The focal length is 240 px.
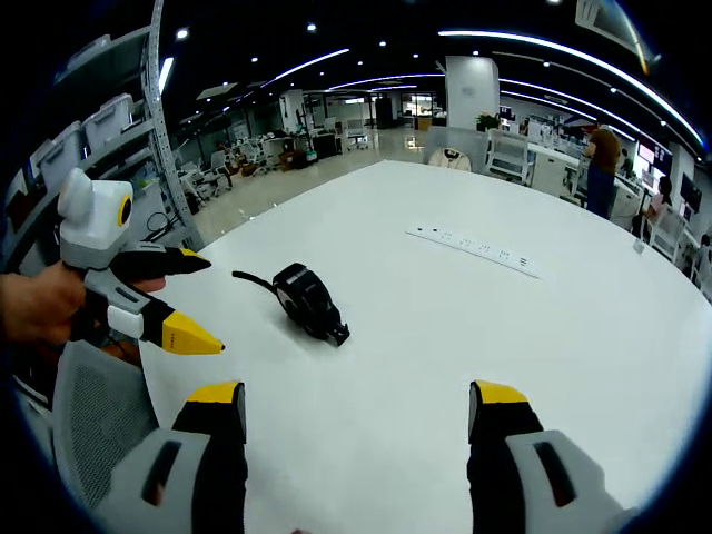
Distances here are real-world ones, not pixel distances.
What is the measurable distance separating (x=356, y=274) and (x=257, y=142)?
5347 mm

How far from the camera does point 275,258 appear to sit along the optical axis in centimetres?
46.0

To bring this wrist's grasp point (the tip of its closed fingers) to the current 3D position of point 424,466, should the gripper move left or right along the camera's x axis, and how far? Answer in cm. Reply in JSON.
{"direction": "right", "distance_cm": 5.7}

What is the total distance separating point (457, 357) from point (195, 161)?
20.046ft

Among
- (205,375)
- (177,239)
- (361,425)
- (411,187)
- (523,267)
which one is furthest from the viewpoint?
(177,239)

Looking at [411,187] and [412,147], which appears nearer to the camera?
[411,187]

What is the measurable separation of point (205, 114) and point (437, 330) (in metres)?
6.717

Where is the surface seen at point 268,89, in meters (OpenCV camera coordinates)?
(-2.423, -4.929, 4.493)

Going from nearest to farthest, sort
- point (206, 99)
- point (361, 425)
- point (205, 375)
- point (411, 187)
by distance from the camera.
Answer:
point (361, 425)
point (205, 375)
point (411, 187)
point (206, 99)

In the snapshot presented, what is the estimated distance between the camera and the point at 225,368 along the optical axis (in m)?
0.267

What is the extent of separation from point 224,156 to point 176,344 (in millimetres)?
4934

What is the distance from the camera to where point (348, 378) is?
0.251 metres

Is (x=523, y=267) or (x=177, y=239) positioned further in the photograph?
(x=177, y=239)

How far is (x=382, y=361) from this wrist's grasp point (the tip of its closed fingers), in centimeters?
14.7

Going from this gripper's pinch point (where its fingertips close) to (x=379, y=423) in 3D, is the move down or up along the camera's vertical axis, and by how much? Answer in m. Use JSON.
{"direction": "down", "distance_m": 0.090}

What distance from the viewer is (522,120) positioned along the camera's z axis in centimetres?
372.9

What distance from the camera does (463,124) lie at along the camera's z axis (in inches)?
164.21

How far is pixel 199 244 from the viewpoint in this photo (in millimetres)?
897

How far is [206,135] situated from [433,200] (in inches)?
246.11

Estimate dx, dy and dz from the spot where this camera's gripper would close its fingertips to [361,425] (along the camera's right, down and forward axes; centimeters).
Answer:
(-0.3, 9.3, 8.1)

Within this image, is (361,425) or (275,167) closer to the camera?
(361,425)

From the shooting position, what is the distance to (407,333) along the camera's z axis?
0.292 m

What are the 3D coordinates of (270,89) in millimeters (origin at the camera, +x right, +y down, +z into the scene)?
(-2359, -4918, 4502)

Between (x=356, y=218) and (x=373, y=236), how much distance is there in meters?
0.098

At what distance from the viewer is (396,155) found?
4102 millimetres

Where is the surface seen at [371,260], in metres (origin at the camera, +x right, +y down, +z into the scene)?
(0.020, -0.025, 0.419)

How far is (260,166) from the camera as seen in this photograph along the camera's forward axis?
4464 millimetres
